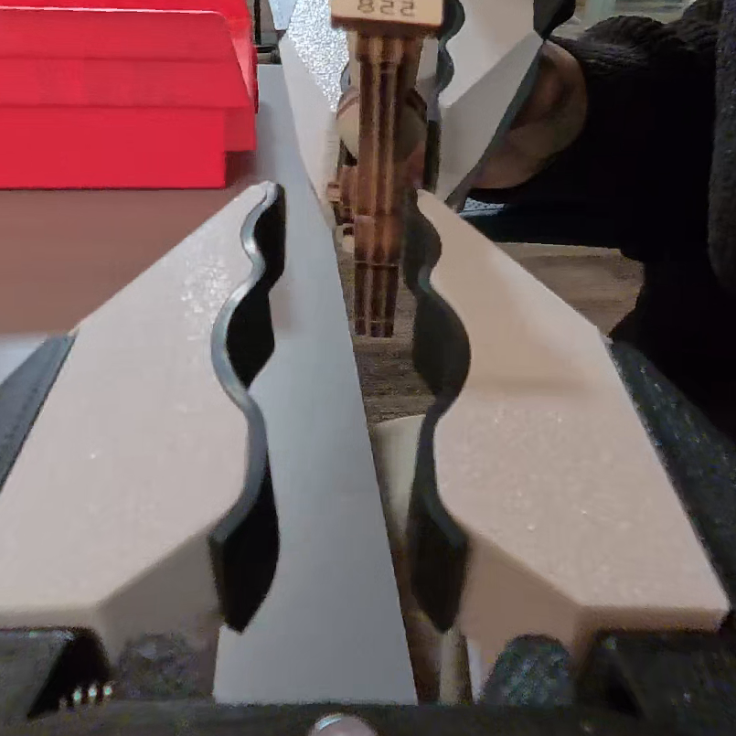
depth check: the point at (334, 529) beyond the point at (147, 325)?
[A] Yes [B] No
[A] Yes
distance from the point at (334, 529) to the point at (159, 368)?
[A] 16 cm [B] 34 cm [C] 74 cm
[A] 16 cm
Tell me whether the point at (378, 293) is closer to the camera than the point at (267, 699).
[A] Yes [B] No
[A] Yes
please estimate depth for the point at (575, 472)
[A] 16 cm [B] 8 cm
[B] 8 cm
